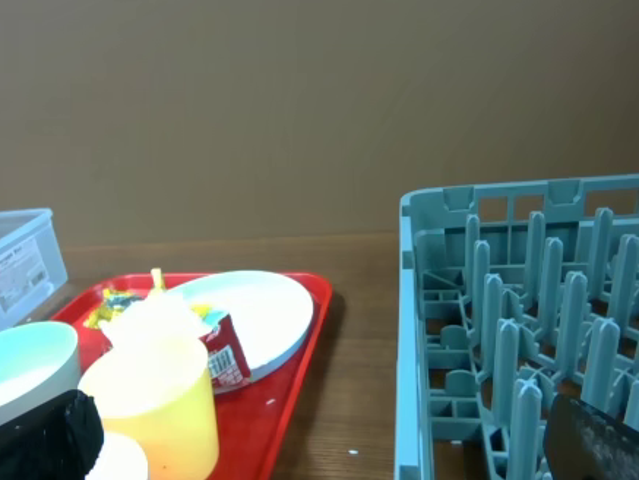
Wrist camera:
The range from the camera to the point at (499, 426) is 29.5 cm.
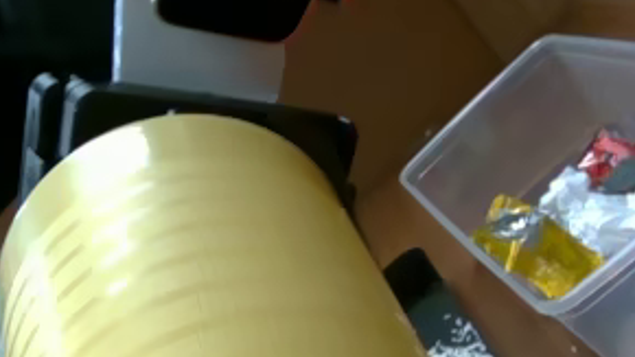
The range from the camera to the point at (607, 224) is 49.3 cm.
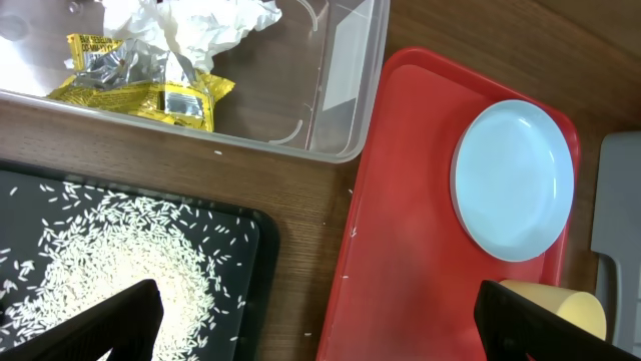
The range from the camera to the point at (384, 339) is 33.3 cm.
